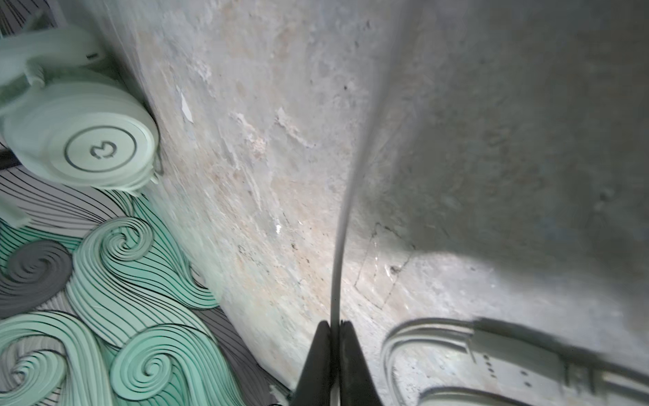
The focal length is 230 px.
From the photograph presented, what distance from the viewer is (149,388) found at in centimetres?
58.1

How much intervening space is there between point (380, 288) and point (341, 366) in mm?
50

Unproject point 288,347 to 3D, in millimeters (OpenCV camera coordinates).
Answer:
(-48, 186, 323)

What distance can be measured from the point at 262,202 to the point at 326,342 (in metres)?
0.106

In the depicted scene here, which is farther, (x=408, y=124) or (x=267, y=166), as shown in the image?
(x=267, y=166)

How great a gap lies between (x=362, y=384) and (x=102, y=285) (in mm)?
762

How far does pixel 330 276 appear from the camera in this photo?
0.149m

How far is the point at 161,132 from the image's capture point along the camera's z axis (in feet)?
0.852

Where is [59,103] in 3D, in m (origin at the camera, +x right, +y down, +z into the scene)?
(-0.205, -0.072, 0.189)

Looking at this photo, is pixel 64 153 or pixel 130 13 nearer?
pixel 130 13

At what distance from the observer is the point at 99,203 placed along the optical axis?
2.032ft

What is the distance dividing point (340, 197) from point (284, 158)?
3.8 cm

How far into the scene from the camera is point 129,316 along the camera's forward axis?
0.595m

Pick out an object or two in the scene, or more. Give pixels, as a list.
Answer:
- thin cable (342, 226)

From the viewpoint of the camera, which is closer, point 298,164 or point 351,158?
point 351,158

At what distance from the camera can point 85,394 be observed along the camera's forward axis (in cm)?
53.0

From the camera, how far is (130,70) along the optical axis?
23.3 cm

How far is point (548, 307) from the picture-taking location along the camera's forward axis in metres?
0.067
